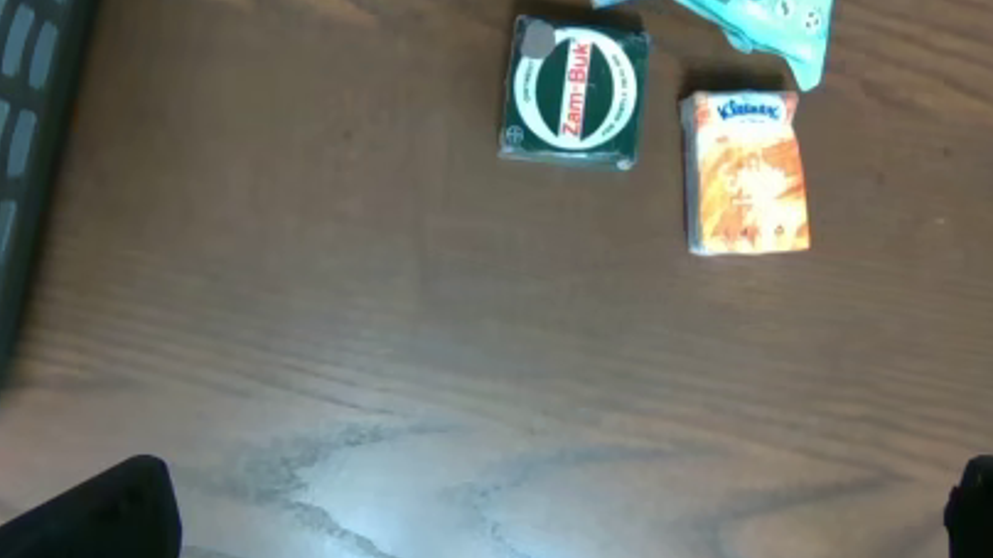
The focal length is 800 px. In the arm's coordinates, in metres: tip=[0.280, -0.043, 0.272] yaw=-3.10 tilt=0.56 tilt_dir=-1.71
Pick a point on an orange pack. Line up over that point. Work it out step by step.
Orange pack: pixel (743, 158)
Spot straight below the gripper: (486, 350)
Error right in the picture ≈ 0.112 m
Error up in the picture ≈ 0.086 m
Picture right, in the arm's axes = (cos(yaw), sin(yaw)) = (cos(-3.10), sin(-3.10)) = (-0.999, -0.042)
Picture up, in the arm's axes = (-sin(yaw), cos(yaw)) = (0.042, -0.999)
Move = error right × picture right + error up × picture up = 0.112 × (-0.999, -0.042) + 0.086 × (0.042, -0.999) = (-0.108, -0.091) m
Target = tip + move = (0.280, -0.043) + (-0.108, -0.091) = (0.172, -0.134) m
Length of the move = √((-0.108)² + (-0.091)²) = 0.141 m
Already lined up (within 0.02 m)? 0.141 ≥ 0.02, so no
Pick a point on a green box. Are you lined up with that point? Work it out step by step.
Green box: pixel (581, 62)
Spot straight below the gripper: (486, 350)
Error right in the picture ≈ 0.039 m
Error up in the picture ≈ 0.130 m
Picture right, in the arm's axes = (cos(yaw), sin(yaw)) = (cos(-3.10), sin(-3.10)) = (-0.999, -0.042)
Picture up, in the arm's axes = (-sin(yaw), cos(yaw)) = (0.042, -0.999)
Move = error right × picture right + error up × picture up = 0.039 × (-0.999, -0.042) + 0.130 × (0.042, -0.999) = (-0.034, -0.132) m
Target = tip + move = (0.280, -0.043) + (-0.034, -0.132) = (0.246, -0.175) m
Length of the move = √((-0.034)² + (-0.132)²) = 0.136 m
Lined up (within 0.02 m)? 0.136 ≥ 0.02, so no
